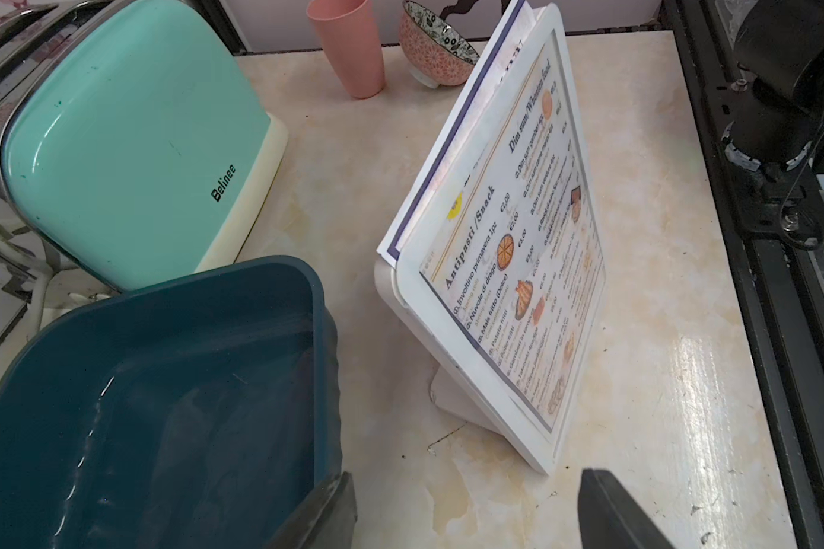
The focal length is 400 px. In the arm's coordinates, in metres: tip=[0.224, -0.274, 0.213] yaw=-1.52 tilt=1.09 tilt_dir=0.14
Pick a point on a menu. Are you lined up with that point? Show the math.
Menu: at (514, 274)
Going straight down, the gripper lands at: (512, 544)
Gap right in the picture: about 0.018 m
Gap up in the picture: about 0.098 m
Picture right, in the arm's axes = (cos(yaw), sin(yaw)) = (cos(-1.52), sin(-1.52)) = (0.051, -0.999)
Picture up, in the arm's axes = (-sin(yaw), cos(yaw)) = (0.999, 0.051)
Move = gap right * picture right + gap up * picture up = 0.018 * (0.051, -0.999) + 0.098 * (0.999, 0.051) = (0.099, -0.013) m
Target = tip + move = (0.224, -0.274) + (0.099, -0.013) = (0.323, -0.287) m
Length of the move = sqrt(0.099^2 + (-0.013)^2) = 0.100 m
Lined up (within 0.02 m)? 0.100 >= 0.02, so no
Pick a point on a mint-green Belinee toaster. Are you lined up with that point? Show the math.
Mint-green Belinee toaster: at (134, 143)
Going straight down, the gripper lands at: (512, 544)
Gap right in the picture: about -0.275 m
Gap up in the picture: about 0.251 m
Picture right, in the arm's axes = (cos(yaw), sin(yaw)) = (cos(-1.52), sin(-1.52)) = (0.051, -0.999)
Picture up, in the arm's axes = (-sin(yaw), cos(yaw)) = (0.999, 0.051)
Move = gap right * picture right + gap up * picture up = -0.275 * (0.051, -0.999) + 0.251 * (0.999, 0.051) = (0.237, 0.288) m
Target = tip + move = (0.224, -0.274) + (0.237, 0.288) = (0.461, 0.014) m
Length of the move = sqrt(0.237^2 + 0.288^2) = 0.373 m
Lined up (within 0.02 m)? 0.373 >= 0.02, so no
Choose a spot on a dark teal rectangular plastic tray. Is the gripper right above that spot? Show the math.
Dark teal rectangular plastic tray: at (155, 442)
Going straight down, the gripper lands at: (512, 544)
Gap right in the picture: about -0.290 m
Gap up in the picture: about 0.070 m
Picture right, in the arm's axes = (cos(yaw), sin(yaw)) = (cos(-1.52), sin(-1.52)) = (0.051, -0.999)
Picture up, in the arm's axes = (-sin(yaw), cos(yaw)) = (0.999, 0.051)
Move = gap right * picture right + gap up * picture up = -0.290 * (0.051, -0.999) + 0.070 * (0.999, 0.051) = (0.055, 0.293) m
Target = tip + move = (0.224, -0.274) + (0.055, 0.293) = (0.279, 0.019) m
Length of the move = sqrt(0.055^2 + 0.293^2) = 0.298 m
Lined up (within 0.02 m)? 0.298 >= 0.02, so no
